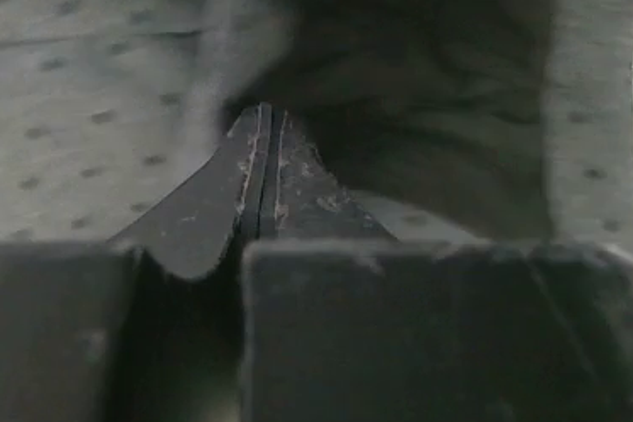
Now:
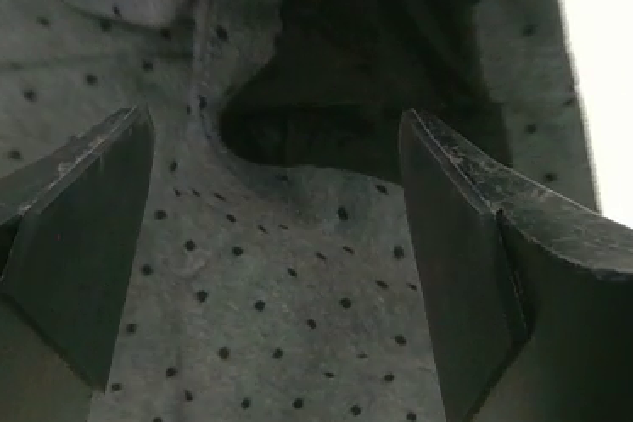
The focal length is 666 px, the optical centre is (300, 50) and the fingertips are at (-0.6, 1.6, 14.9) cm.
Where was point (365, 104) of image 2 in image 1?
[387, 95]
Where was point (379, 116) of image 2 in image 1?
[403, 110]
